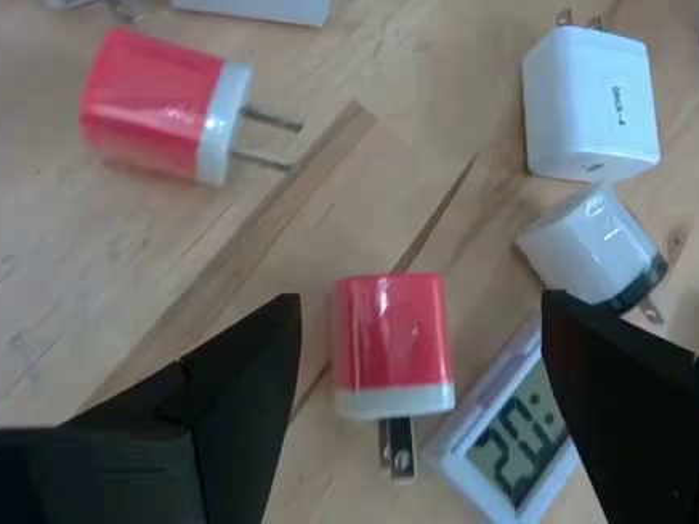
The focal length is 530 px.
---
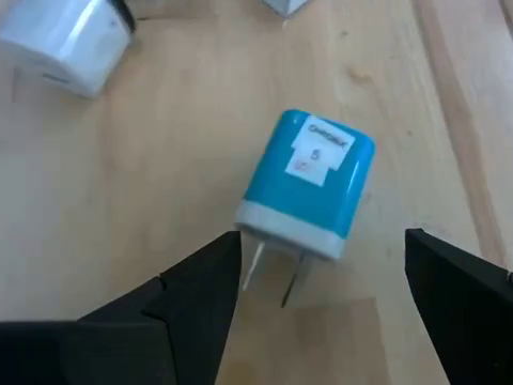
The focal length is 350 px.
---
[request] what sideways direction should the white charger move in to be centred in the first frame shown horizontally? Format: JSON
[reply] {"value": "left"}
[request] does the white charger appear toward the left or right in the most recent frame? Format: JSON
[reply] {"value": "left"}
